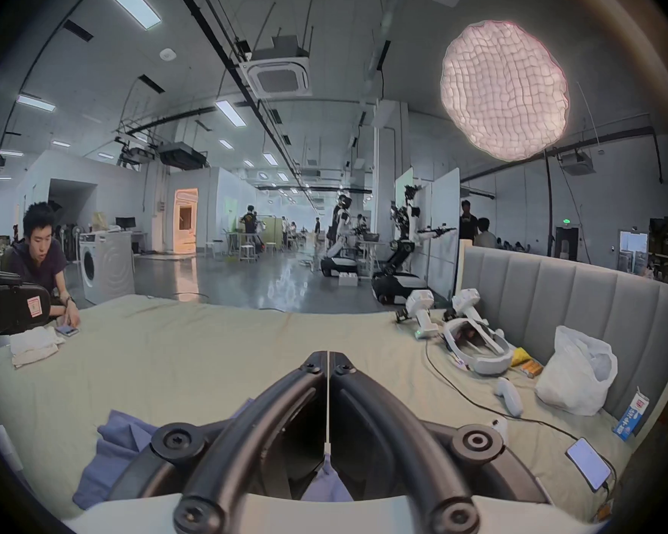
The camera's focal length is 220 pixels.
Relative to the camera, the spot at column 404, row 235 sits at a depth of 2.65 m.
Between the spot at column 465, row 364 and the spot at column 411, row 112, the object deeper in the scene is the spot at column 411, row 112.
As the crow flies, the spot at column 411, row 112 to the spot at column 465, row 364 is 7.19 m.
The 3D distance between the spot at column 404, row 235 and the spot at column 435, row 412 comes to 2.46 m.
In camera coordinates, the spot at column 435, row 412 has a depth of 0.39 m.
Of the spot at column 240, row 184 and the spot at column 240, row 115, the one with the larger depth is the spot at column 240, row 184.
Between the spot at column 240, row 184 and the spot at column 208, row 104, the distance is 3.31 m.
